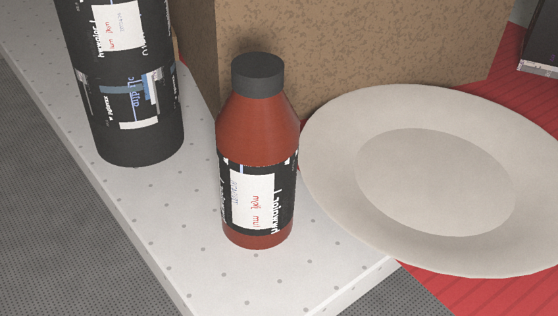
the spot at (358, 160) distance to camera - 39.6 centimeters.
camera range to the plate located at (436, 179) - 38.1 centimeters.
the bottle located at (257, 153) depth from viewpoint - 26.9 centimeters.
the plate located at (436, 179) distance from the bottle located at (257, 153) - 18.1 centimeters.
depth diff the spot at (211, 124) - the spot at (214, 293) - 13.6 centimeters.
